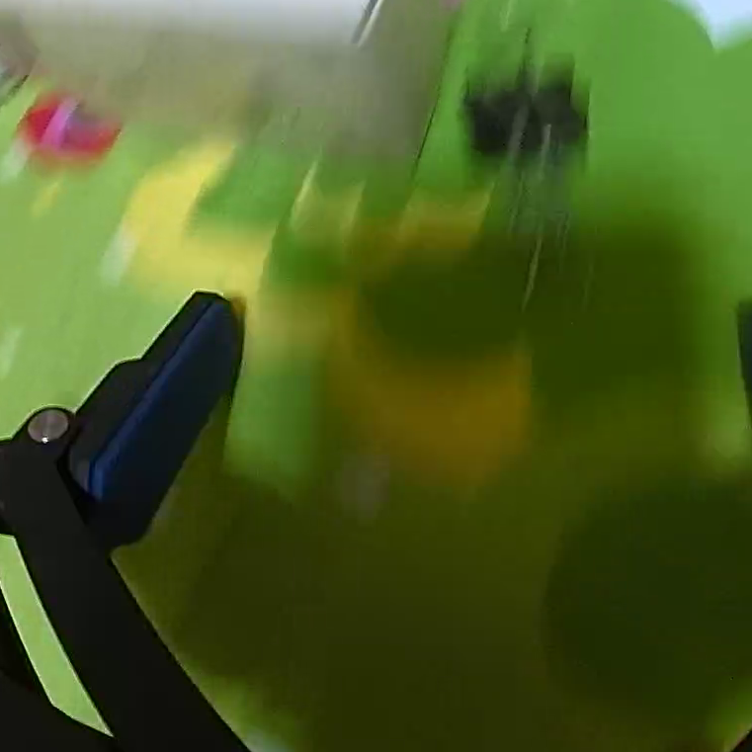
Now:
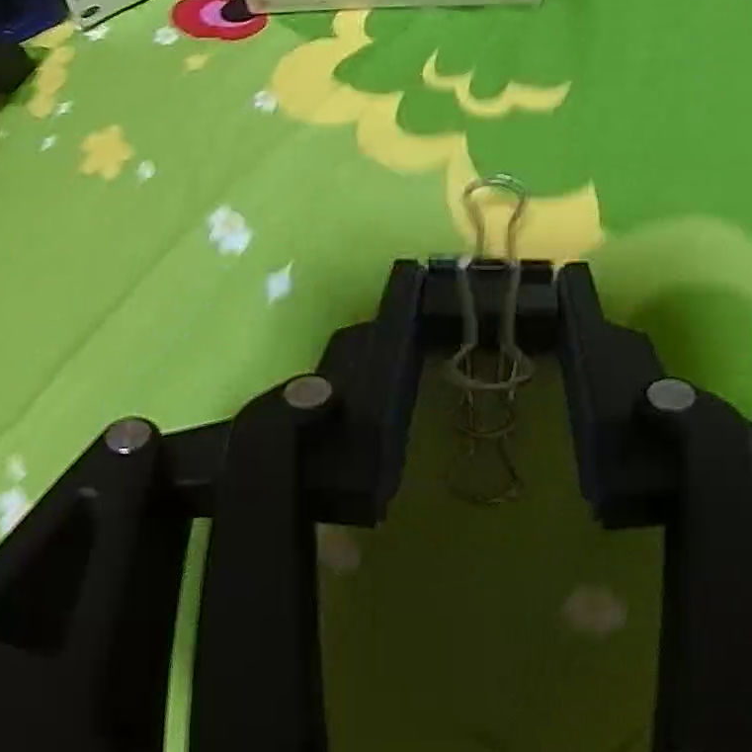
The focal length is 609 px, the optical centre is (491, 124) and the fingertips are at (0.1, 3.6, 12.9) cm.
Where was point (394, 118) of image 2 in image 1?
[267, 264]
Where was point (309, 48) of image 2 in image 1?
[166, 169]
